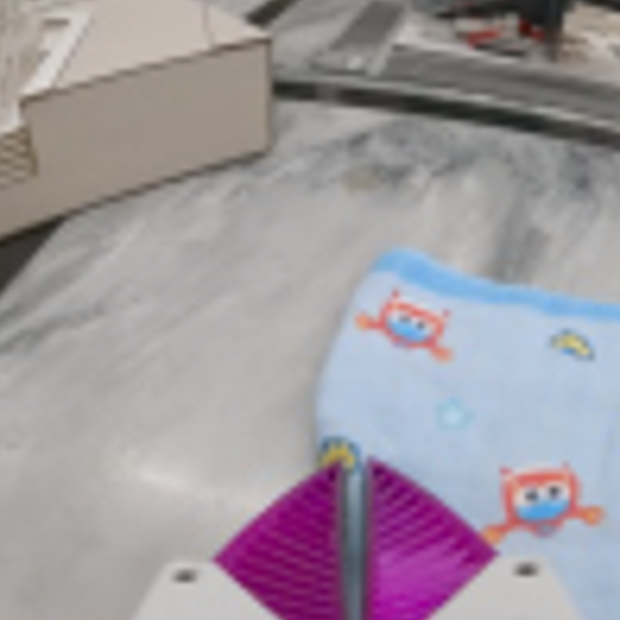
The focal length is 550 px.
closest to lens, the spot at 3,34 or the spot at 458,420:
The spot at 458,420
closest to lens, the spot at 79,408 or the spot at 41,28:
The spot at 79,408
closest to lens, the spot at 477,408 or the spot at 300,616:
The spot at 300,616
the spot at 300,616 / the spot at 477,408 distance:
16.4 cm
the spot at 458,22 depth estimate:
62.6 cm
